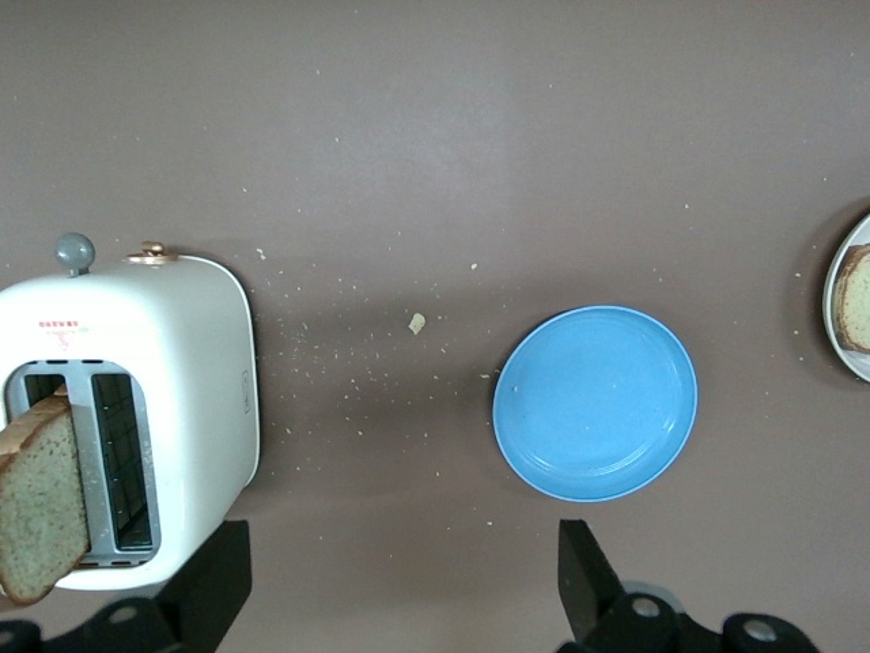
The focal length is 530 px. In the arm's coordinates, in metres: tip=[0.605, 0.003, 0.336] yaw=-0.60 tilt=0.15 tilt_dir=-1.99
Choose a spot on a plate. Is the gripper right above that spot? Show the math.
Plate: at (596, 393)
Going straight down, the gripper lands at: (417, 312)
Offset right in the picture ≈ 0.172 m
Offset up in the picture ≈ -0.086 m
Picture right, in the arm's axes = (cos(yaw), sin(yaw)) = (cos(-0.60), sin(-0.60)) = (0.825, -0.565)
Picture up, in the arm's axes = (-sin(yaw), cos(yaw)) = (0.565, 0.825)
Move = offset right × picture right + offset up × picture up = 0.172 × (0.825, -0.565) + (-0.086) × (0.565, 0.825) = (0.093, -0.168) m
Target = tip + move = (0.605, 0.003) + (0.093, -0.168) = (0.698, -0.165) m
Distance to move = √(0.093² + (-0.168)²) = 0.192 m
Lined up (within 0.02 m)? 0.192 ≥ 0.02, so no
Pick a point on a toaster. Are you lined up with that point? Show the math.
Toaster: at (146, 336)
Going straight down, the gripper lands at: (417, 312)
Offset right in the picture ≈ -0.170 m
Offset up in the picture ≈ 0.022 m, ignoring height (the point only appears below the landing spot because of the viewpoint)
Picture right, in the arm's axes = (cos(yaw), sin(yaw)) = (cos(-0.60), sin(-0.60)) = (0.825, -0.565)
Picture up, in the arm's axes = (-sin(yaw), cos(yaw)) = (0.565, 0.825)
Move = offset right × picture right + offset up × picture up = -0.170 × (0.825, -0.565) + 0.022 × (0.565, 0.825) = (-0.128, 0.114) m
Target = tip + move = (0.605, 0.003) + (-0.128, 0.114) = (0.477, 0.117) m
Distance to move = √((-0.128)² + 0.114²) = 0.171 m
Lined up (within 0.02 m)? 0.171 ≥ 0.02, so no
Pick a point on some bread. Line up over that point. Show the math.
Bread: at (44, 523)
Going straight down, the gripper lands at: (417, 312)
Offset right in the picture ≈ -0.229 m
Offset up in the picture ≈ -0.084 m
Picture right, in the arm's axes = (cos(yaw), sin(yaw)) = (cos(-0.60), sin(-0.60)) = (0.825, -0.565)
Picture up, in the arm's axes = (-sin(yaw), cos(yaw)) = (0.565, 0.825)
Move = offset right × picture right + offset up × picture up = -0.229 × (0.825, -0.565) + (-0.084) × (0.565, 0.825) = (-0.236, 0.060) m
Target = tip + move = (0.605, 0.003) + (-0.236, 0.060) = (0.369, 0.063) m
Distance to move = √((-0.236)² + 0.060²) = 0.244 m
Already lined up (within 0.02 m)? 0.244 ≥ 0.02, so no
